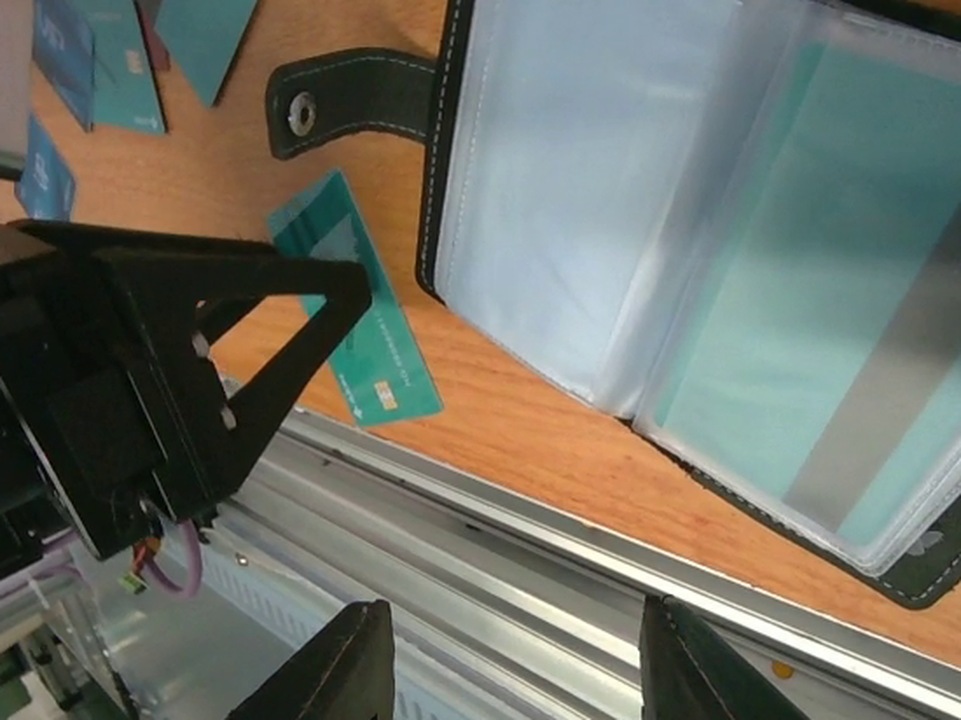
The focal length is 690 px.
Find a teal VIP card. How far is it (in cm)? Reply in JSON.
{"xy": [380, 367], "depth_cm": 24.2}
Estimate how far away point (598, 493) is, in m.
0.20
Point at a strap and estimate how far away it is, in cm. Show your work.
Position in the image: (329, 96)
Edge pixels: (344, 52), (354, 132)
Span in the image = √((354 - 344)² + (132 - 52)²) = 81 px
Physical span ≈ 1.9 cm
Depth = focal length · physical span / span in the image = 690 · 1.9 / 81 = 16.2 cm
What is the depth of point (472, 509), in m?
0.27
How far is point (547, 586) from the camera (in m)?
0.24
